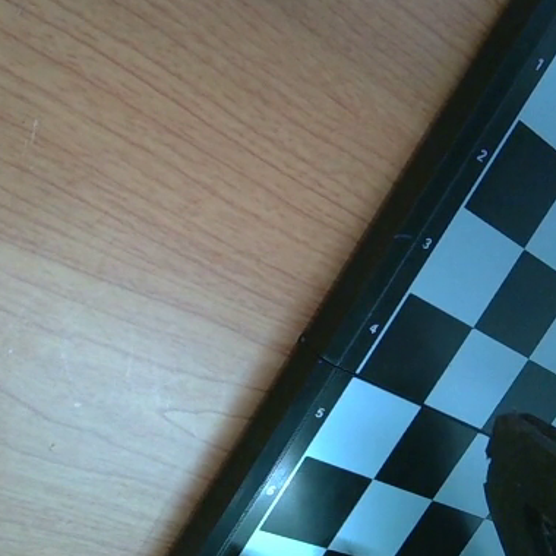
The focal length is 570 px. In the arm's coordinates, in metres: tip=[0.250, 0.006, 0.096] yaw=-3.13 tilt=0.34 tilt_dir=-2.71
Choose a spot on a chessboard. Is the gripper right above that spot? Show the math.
Chessboard: at (520, 277)
Where the gripper would land: (137, 277)
Error right in the picture: about 0.129 m
Error up in the picture: about -0.007 m
Picture right, in the arm's axes = (cos(yaw), sin(yaw)) = (cos(-3.13), sin(-3.13)) = (-1.000, -0.012)
Picture up, in the arm's axes = (-sin(yaw), cos(yaw)) = (0.012, -1.000)
Move = error right * picture right + error up * picture up = 0.129 * (-1.000, -0.012) + (-0.007) * (0.012, -1.000) = (-0.129, 0.005) m
New position = tip + move = (0.250, 0.006) + (-0.129, 0.005) = (0.121, 0.011) m
Distance to move = sqrt((-0.129)^2 + 0.005^2) = 0.129 m
Lined up (within 0.02 m)? 0.129 >= 0.02, so no
